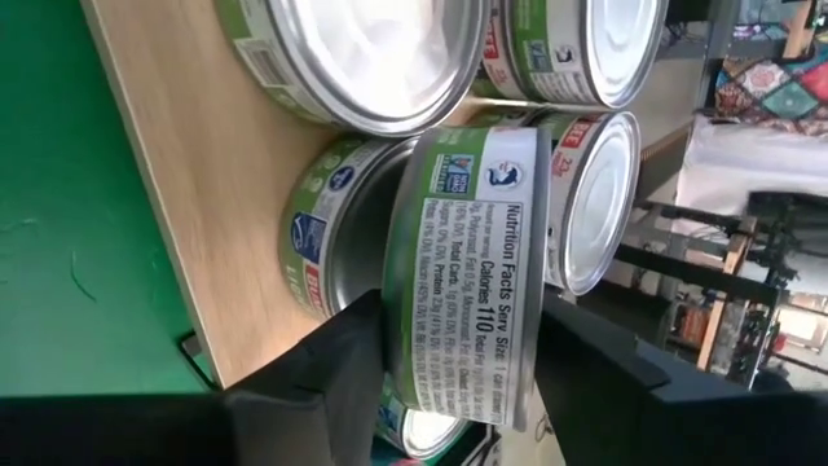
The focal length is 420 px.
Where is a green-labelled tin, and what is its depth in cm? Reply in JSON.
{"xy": [472, 233], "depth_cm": 9.1}
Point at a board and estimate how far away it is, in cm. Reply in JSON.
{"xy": [170, 154], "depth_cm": 12.0}
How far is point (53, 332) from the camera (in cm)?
14.6
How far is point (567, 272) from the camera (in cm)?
18.6
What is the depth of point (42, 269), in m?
0.139
